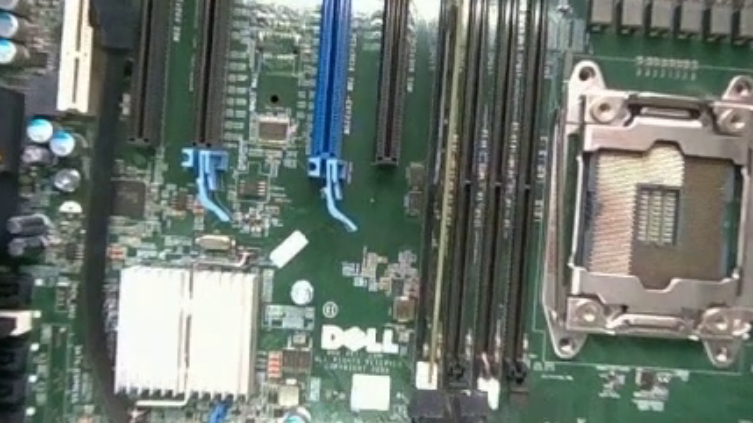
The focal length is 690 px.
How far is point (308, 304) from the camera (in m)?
0.24
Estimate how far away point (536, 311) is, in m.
0.24
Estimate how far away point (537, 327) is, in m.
0.24
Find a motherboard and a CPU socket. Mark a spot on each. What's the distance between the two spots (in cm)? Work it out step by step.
Motherboard: pixel (466, 43), depth ≈ 23.8 cm
CPU socket: pixel (653, 211), depth ≈ 24.0 cm
Difference across the image ≈ 8.8 cm
Depth difference = 24.0 − 23.8 = 0.2 cm
Straight-line distance = √(difference across the image² + depth difference²) = √(8.8² + 0.2²) = 8.8 cm
